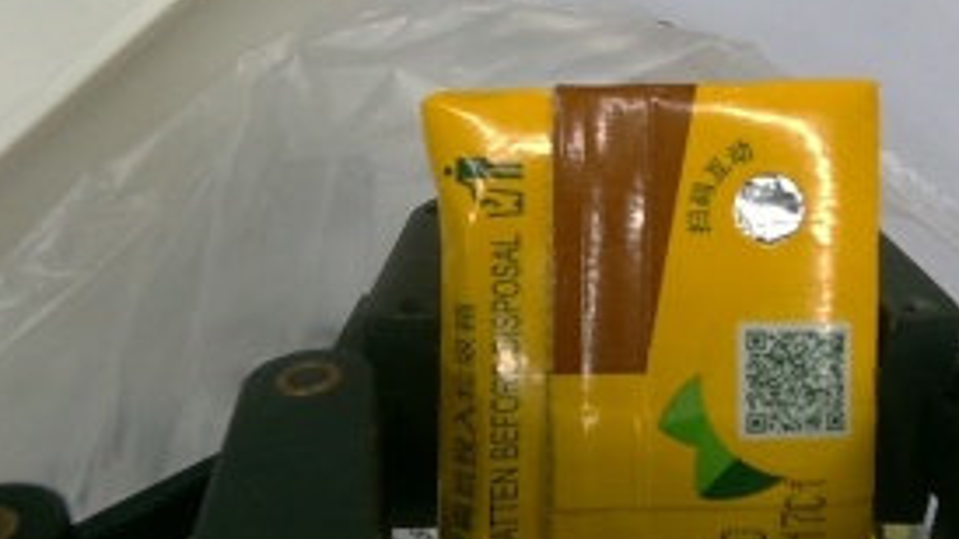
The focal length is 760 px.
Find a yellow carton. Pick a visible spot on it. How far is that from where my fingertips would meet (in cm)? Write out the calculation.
Where the fingertips would meet: at (646, 271), depth ≈ 11.2 cm
Yellow carton: at (656, 208), depth ≈ 7.3 cm
Ahead = object depth - fingertip depth = 7.3 - 11.2 = -3.9 cm
Right of the fingertips ≈ -0.2 cm
Down from the fingertips ≈ -0.8 cm
Straight-line distance = √(ahead² + right² + down²) = √((-3.9)² + (-0.2)² + (-0.8)²) = 4.0 cm
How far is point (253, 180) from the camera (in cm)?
16.4
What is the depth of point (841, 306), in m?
0.074
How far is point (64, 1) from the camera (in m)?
0.222
